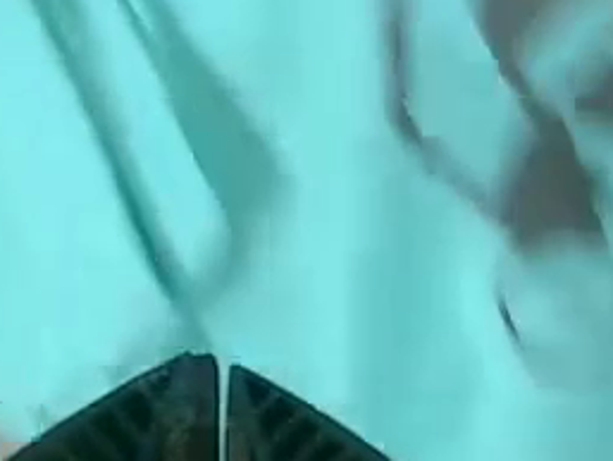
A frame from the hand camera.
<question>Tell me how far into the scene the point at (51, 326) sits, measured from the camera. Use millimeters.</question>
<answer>220 millimeters.</answer>
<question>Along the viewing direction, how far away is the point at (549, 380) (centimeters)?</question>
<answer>The depth is 22.8 centimeters.</answer>
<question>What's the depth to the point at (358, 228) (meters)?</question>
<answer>That's 0.213 meters.</answer>
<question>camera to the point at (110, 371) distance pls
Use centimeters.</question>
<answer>Roughly 22.5 centimeters from the viewpoint.</answer>
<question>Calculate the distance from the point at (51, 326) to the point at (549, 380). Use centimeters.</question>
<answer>10.5 centimeters</answer>
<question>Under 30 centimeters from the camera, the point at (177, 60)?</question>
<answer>yes</answer>
